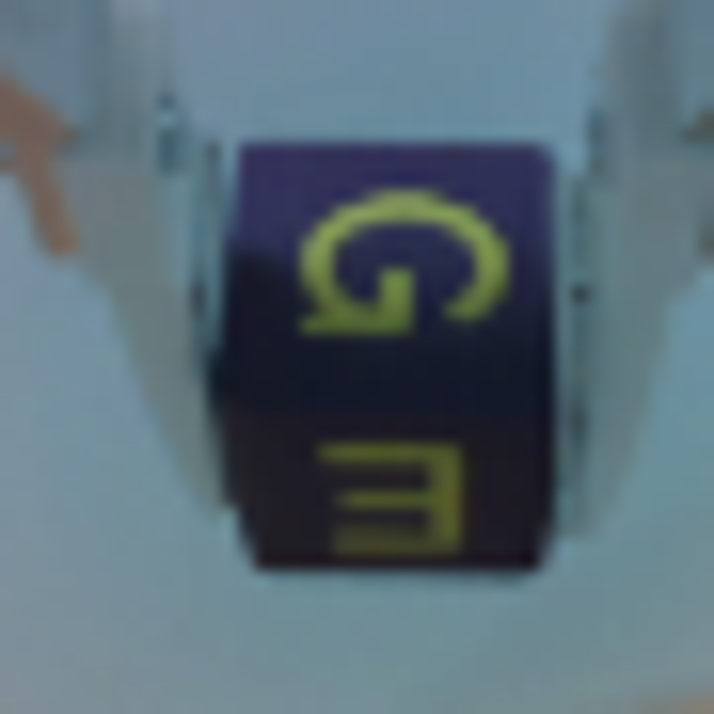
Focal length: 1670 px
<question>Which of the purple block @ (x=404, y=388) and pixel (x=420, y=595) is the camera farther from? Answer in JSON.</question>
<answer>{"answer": "pixel (x=420, y=595)"}</answer>
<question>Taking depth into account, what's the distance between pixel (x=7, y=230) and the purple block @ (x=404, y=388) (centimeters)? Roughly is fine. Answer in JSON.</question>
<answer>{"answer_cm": 16}</answer>
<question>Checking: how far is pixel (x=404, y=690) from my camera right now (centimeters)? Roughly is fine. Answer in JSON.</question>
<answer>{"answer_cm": 37}</answer>
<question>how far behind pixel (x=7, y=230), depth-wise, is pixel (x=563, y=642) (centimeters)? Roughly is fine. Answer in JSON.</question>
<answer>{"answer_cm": 6}</answer>
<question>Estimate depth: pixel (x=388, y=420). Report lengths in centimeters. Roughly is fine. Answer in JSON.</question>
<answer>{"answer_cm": 17}</answer>
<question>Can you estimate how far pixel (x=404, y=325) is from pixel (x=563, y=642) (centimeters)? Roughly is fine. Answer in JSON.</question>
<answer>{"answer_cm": 22}</answer>
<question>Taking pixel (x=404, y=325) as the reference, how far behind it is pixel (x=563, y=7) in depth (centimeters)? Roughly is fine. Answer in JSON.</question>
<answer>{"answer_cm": 17}</answer>
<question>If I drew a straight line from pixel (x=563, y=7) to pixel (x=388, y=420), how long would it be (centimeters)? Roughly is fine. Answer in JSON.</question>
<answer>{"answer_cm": 19}</answer>
